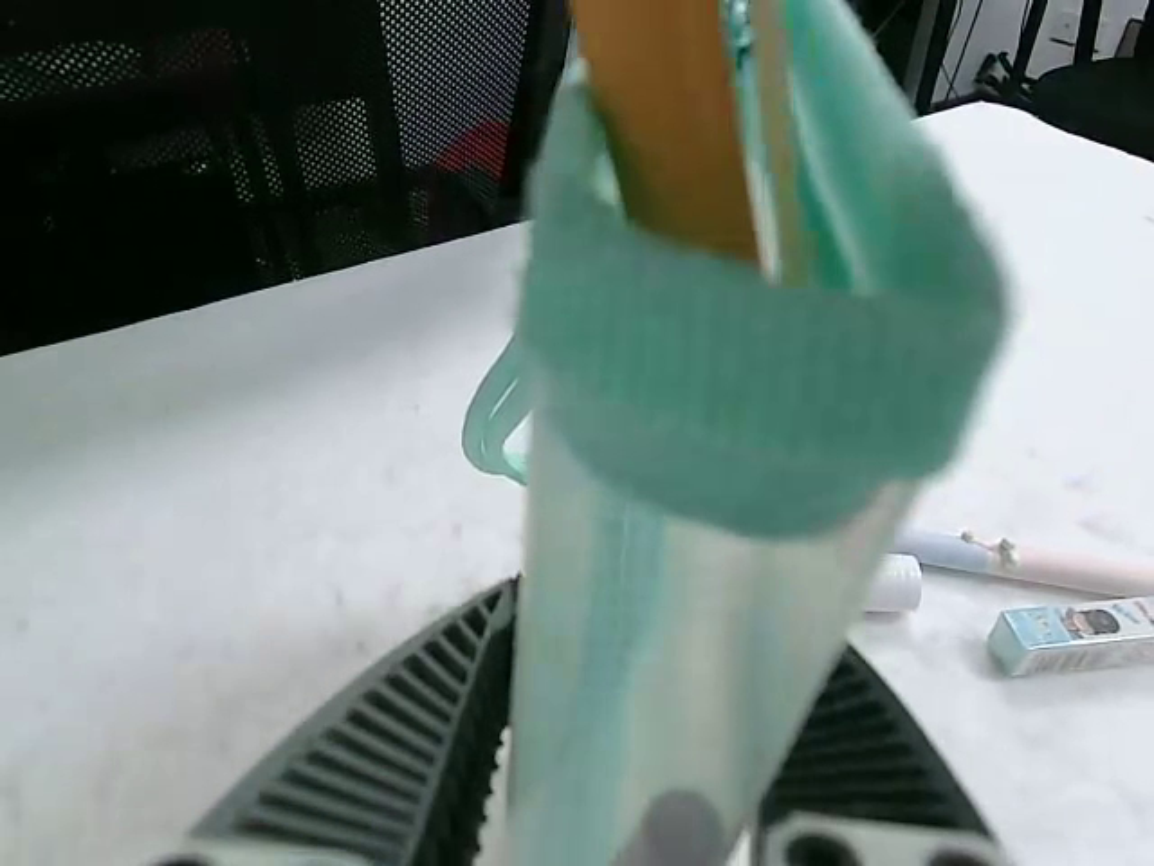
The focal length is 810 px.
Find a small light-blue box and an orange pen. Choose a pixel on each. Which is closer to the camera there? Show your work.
Small light-blue box: pixel (1073, 635), depth ~ 26.2 cm
Orange pen: pixel (668, 127), depth ~ 6.5 cm
Depths: 6.5 < 26.2
Closer: orange pen
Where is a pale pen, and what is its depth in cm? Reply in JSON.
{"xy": [1010, 561], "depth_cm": 29.6}
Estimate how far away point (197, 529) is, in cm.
31.9
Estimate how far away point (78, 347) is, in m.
0.412
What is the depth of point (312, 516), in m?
0.322
